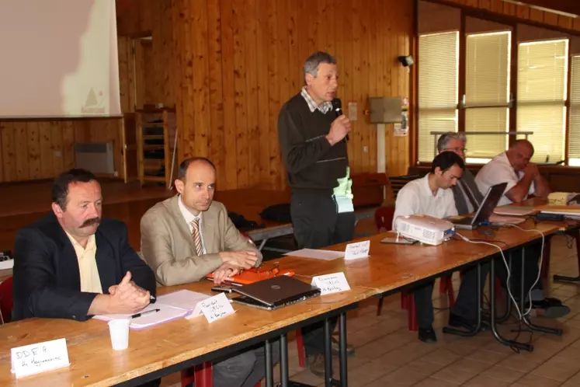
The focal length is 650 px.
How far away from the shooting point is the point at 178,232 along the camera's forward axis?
108 inches

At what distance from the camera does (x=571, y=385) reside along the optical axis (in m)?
3.18

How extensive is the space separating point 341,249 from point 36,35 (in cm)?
392

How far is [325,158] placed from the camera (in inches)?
138

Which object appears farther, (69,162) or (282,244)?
(69,162)

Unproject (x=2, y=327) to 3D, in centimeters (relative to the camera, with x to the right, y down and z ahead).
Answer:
(-87, 41, 198)

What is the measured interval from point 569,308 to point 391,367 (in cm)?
167

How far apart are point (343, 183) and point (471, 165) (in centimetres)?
701

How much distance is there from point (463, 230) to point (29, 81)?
4.06m

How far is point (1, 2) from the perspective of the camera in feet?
17.7

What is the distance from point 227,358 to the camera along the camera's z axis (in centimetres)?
244

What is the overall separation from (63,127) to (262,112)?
4747mm

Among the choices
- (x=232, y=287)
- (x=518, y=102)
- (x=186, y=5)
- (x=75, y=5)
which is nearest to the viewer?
(x=232, y=287)

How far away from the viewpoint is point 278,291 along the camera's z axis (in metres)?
2.22

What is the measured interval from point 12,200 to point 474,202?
603cm

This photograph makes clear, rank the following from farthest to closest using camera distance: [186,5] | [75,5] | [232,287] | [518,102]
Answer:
1. [518,102]
2. [186,5]
3. [75,5]
4. [232,287]

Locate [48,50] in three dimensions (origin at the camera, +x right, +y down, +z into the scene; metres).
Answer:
(-2.16, -1.28, 5.81)

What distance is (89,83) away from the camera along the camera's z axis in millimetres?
6148

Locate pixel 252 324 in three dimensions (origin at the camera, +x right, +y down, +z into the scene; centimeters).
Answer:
(-11, 39, 195)

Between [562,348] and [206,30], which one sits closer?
[562,348]

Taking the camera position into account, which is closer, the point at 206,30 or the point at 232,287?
the point at 232,287

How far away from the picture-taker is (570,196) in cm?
481

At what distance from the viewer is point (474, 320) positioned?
13.0 ft
